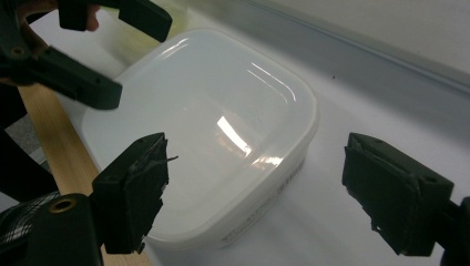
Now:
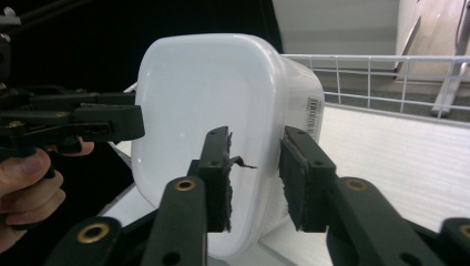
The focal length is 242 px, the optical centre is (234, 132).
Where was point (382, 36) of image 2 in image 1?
out of view
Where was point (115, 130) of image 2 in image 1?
moved
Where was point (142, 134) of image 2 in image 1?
moved
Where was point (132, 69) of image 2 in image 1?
out of view
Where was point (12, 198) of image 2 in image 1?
out of view
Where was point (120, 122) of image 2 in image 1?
moved
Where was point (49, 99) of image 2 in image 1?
moved
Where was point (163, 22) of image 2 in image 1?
out of view
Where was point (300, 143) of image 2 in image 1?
on the gripper
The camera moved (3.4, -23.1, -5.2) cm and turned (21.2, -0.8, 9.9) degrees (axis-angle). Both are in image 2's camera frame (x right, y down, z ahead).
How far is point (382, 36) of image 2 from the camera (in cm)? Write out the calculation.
Match in image 1: out of view, so can't triangulate
Depth ≈ 138.9 cm
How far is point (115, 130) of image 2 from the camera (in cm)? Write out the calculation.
Match in image 1: it moved, so can't triangulate
Depth ≈ 16.5 cm
